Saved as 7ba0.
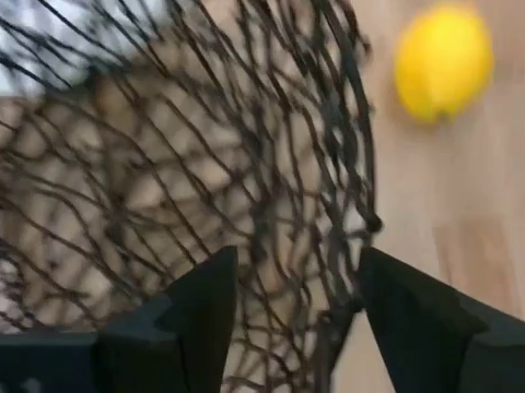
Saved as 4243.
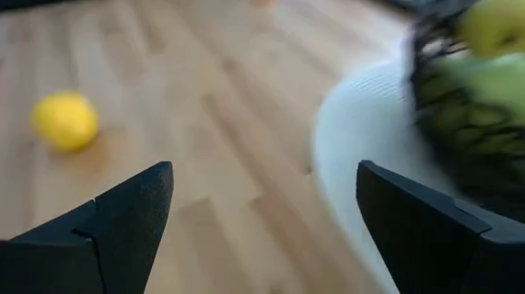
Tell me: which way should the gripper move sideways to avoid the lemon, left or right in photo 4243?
right
